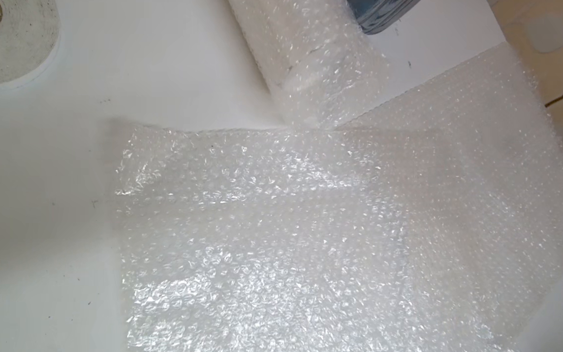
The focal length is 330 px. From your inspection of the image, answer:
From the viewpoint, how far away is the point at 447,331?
359 mm

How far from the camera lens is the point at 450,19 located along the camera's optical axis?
54.6cm

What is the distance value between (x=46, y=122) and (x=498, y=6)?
73.3 centimetres

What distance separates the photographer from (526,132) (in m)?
0.540

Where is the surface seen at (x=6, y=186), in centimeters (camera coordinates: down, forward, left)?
(0.7, 22.3, 20.5)

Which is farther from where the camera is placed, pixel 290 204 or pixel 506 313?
pixel 506 313

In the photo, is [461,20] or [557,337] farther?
[461,20]

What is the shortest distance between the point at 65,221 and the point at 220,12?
25.2cm

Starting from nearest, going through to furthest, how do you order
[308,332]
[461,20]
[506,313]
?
[308,332]
[506,313]
[461,20]

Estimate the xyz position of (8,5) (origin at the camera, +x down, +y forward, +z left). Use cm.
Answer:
(-12.8, 25.8, 22.1)

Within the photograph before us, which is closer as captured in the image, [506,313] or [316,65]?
[316,65]

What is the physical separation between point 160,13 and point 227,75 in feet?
0.280

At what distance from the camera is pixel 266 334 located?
27.2 cm

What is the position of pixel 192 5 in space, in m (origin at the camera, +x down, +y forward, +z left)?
(-0.161, 0.349, 0.093)

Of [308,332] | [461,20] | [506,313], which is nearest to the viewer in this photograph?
[308,332]

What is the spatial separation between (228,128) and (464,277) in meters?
0.312

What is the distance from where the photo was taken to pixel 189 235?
27.0cm

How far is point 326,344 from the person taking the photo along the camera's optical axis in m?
0.293

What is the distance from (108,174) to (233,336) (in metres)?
0.163

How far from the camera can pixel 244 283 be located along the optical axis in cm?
27.8

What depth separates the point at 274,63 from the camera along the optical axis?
0.310 m

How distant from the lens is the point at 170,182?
27.8cm

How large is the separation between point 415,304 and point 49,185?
14.17 inches
